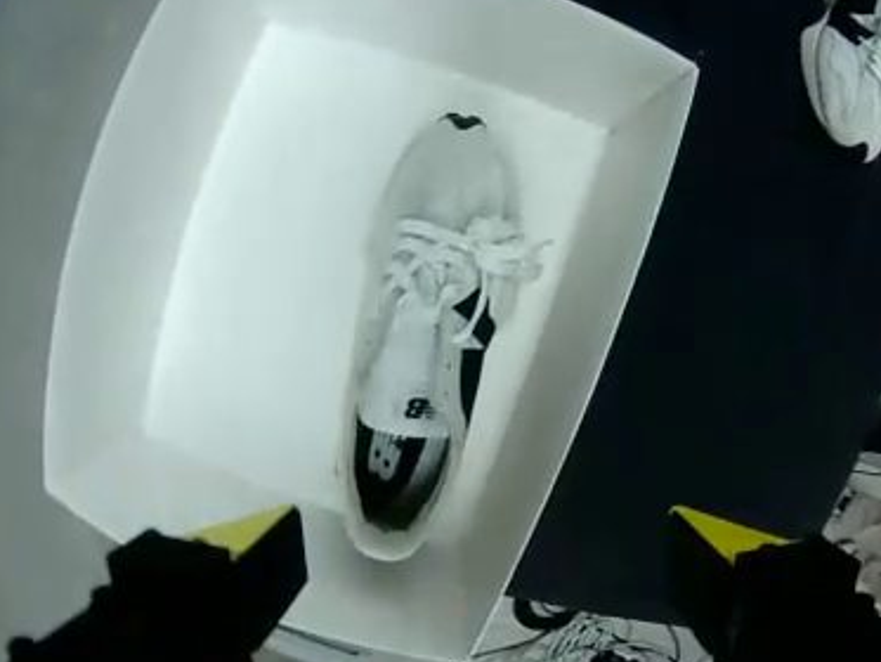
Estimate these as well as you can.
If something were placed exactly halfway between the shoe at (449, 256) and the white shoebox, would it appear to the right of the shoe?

no

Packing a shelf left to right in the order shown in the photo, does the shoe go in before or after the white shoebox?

after

